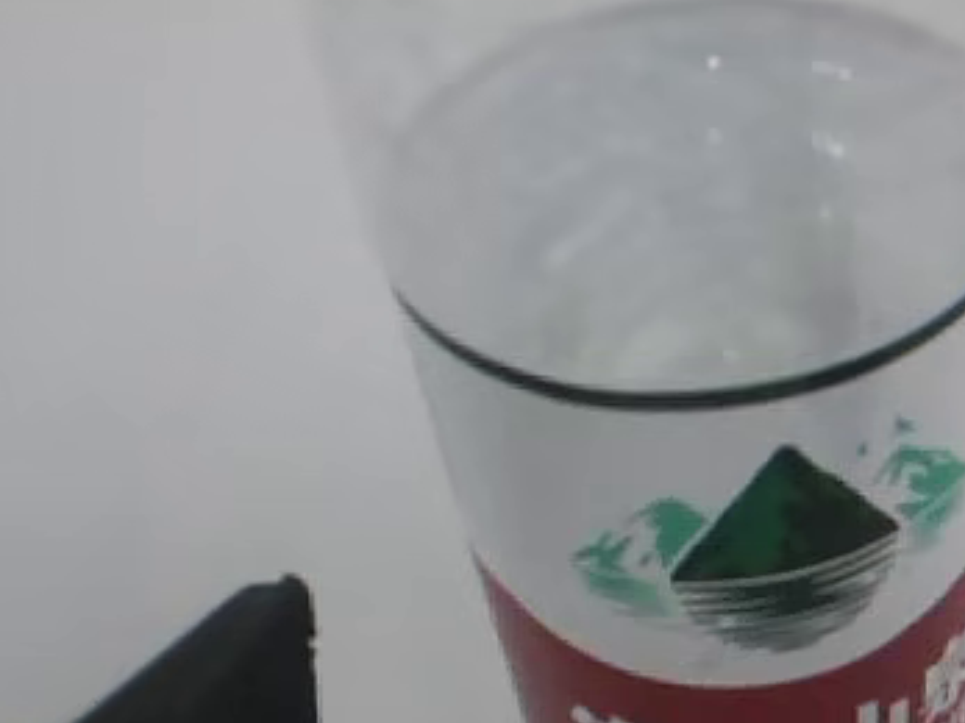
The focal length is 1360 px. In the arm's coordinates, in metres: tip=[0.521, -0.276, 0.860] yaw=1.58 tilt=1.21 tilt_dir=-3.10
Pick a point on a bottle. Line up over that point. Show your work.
Bottle: at (721, 535)
Where the gripper would land: (684, 697)
Offset right in the picture: about 0.005 m
Offset up in the picture: about 0.004 m
Picture right, in the arm's axes = (cos(yaw), sin(yaw)) = (cos(1.58), sin(1.58)) = (-0.009, 1.000)
Picture up, in the arm's axes = (-sin(yaw), cos(yaw)) = (-1.000, -0.009)
Move = offset right * picture right + offset up * picture up = 0.005 * (-0.009, 1.000) + 0.004 * (-1.000, -0.009) = (-0.004, 0.005) m
Target = tip + move = (0.521, -0.276) + (-0.004, 0.005) = (0.517, -0.271) m
Length of the move = sqrt((-0.004)^2 + 0.005^2) = 0.006 m
Lined up before moving (within 0.02 m)? 0.006 < 0.02, so yes
